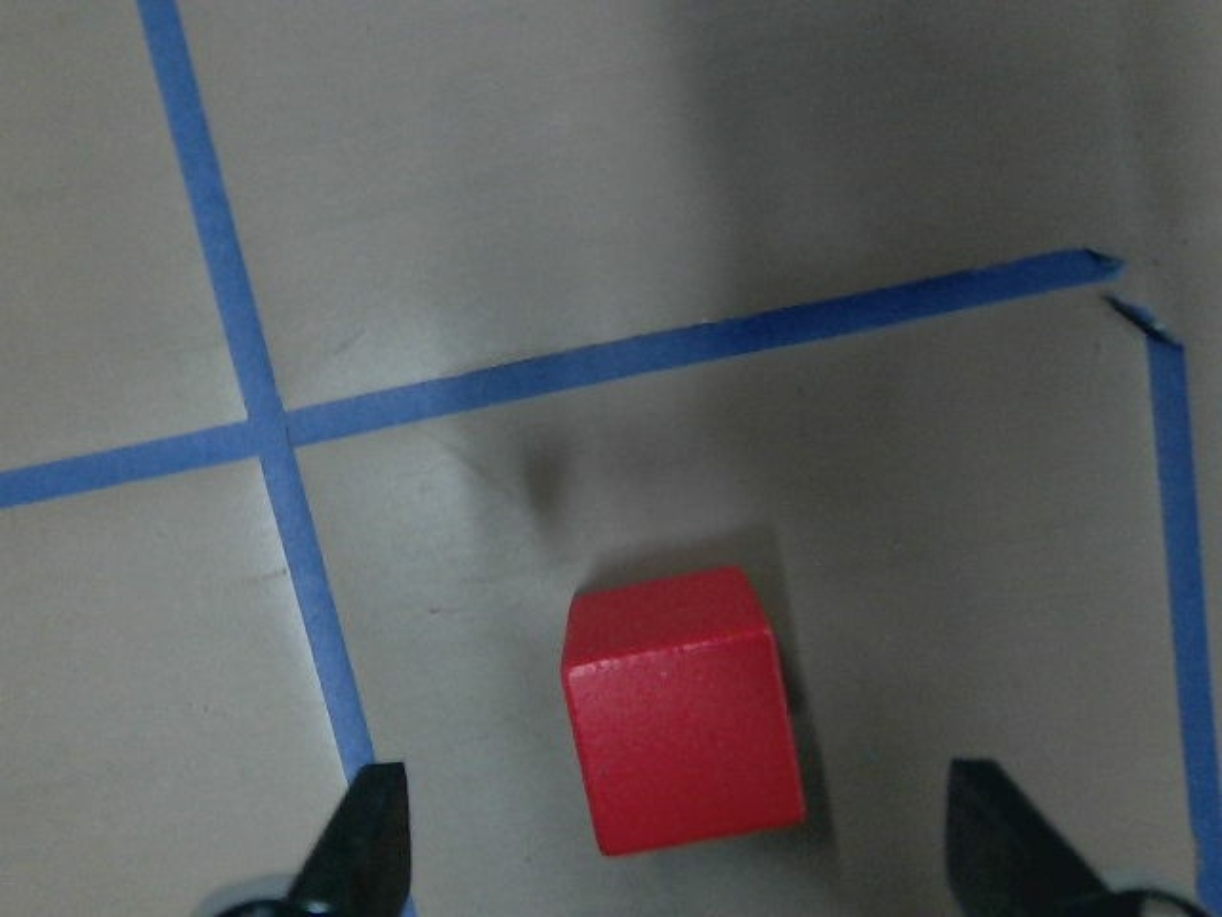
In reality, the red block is 4.8 centimetres wide.
